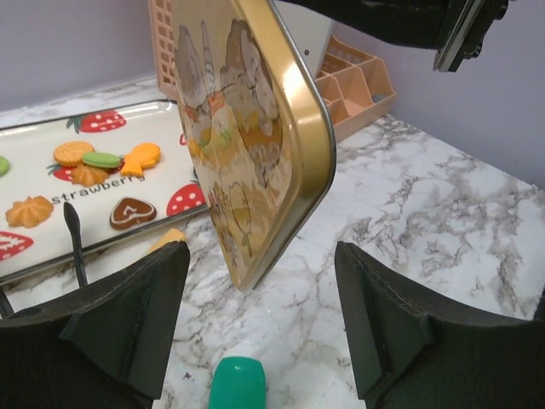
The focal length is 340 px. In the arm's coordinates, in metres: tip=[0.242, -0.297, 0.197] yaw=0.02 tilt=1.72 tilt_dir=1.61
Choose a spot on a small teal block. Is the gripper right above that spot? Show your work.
Small teal block: pixel (238, 383)
Going straight down, the gripper lands at: (260, 250)
Offset right in the picture ≈ 0.001 m
Offset up in the picture ≈ 0.003 m
Picture right, in the arm's axes = (cos(yaw), sin(yaw)) = (cos(0.02), sin(0.02)) = (1.000, 0.020)
Picture up, in the arm's axes = (-sin(yaw), cos(yaw)) = (-0.020, 1.000)
Move = offset right * picture right + offset up * picture up = 0.001 * (1.000, 0.020) + 0.003 * (-0.020, 1.000) = (0.001, 0.003) m
New position = tip + move = (0.242, -0.297) + (0.001, 0.003) = (0.243, -0.294) m
Length of the move = sqrt(0.001^2 + 0.003^2) = 0.003 m
Lined up (within 0.02 m)? 0.003 < 0.02, so yes
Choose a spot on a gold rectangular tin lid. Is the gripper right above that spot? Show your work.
Gold rectangular tin lid: pixel (247, 145)
Going straight down, the gripper lands at: (260, 250)
Offset right in the picture ≈ -0.011 m
Offset up in the picture ≈ 0.023 m
Picture right, in the arm's axes = (cos(yaw), sin(yaw)) = (cos(0.02), sin(0.02)) = (1.000, 0.020)
Picture up, in the arm's axes = (-sin(yaw), cos(yaw)) = (-0.020, 1.000)
Move = offset right * picture right + offset up * picture up = -0.011 * (1.000, 0.020) + 0.023 * (-0.020, 1.000) = (-0.011, 0.023) m
New position = tip + move = (0.242, -0.297) + (-0.011, 0.023) = (0.231, -0.274) m
Length of the move = sqrt((-0.011)^2 + 0.023^2) = 0.025 m
Lined up (within 0.02 m)? 0.025 >= 0.02, so no
